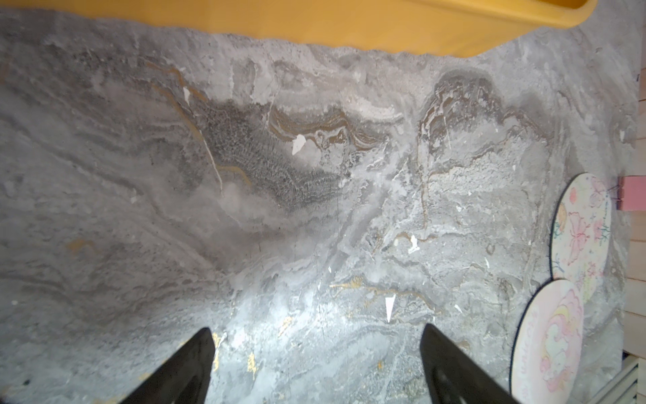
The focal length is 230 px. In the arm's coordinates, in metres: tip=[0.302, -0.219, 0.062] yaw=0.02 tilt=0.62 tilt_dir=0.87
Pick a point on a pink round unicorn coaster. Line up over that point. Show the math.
Pink round unicorn coaster: at (549, 342)
Going straight down, the gripper lands at: (285, 292)
Offset right in the picture ~ 0.330 m
Offset up in the picture ~ -0.112 m
Picture right, in the arm's axes = (cos(yaw), sin(yaw)) = (cos(0.02), sin(0.02)) = (1.000, 0.020)
Picture up, in the arm's axes = (-sin(yaw), cos(yaw)) = (-0.020, 1.000)
Move = offset right * picture right + offset up * picture up = 0.330 * (1.000, 0.020) + (-0.112) * (-0.020, 1.000) = (0.332, -0.105) m
Target = tip + move = (0.302, -0.219) + (0.332, -0.105) = (0.634, -0.324) m
Distance to move = sqrt(0.332**2 + (-0.105)**2) = 0.348 m
Lined up before the move (within 0.02 m)? 0.348 >= 0.02, so no
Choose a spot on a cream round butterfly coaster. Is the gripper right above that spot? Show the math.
Cream round butterfly coaster: at (581, 231)
Going straight down, the gripper lands at: (285, 292)
Offset right in the picture ~ 0.402 m
Offset up in the picture ~ 0.012 m
Picture right, in the arm's axes = (cos(yaw), sin(yaw)) = (cos(0.02), sin(0.02)) = (1.000, 0.020)
Picture up, in the arm's axes = (-sin(yaw), cos(yaw)) = (-0.020, 1.000)
Move = offset right * picture right + offset up * picture up = 0.402 * (1.000, 0.020) + 0.012 * (-0.020, 1.000) = (0.402, 0.020) m
Target = tip + move = (0.302, -0.219) + (0.402, 0.020) = (0.704, -0.199) m
Distance to move = sqrt(0.402**2 + 0.020**2) = 0.402 m
Lined up (within 0.02 m)? 0.402 >= 0.02, so no
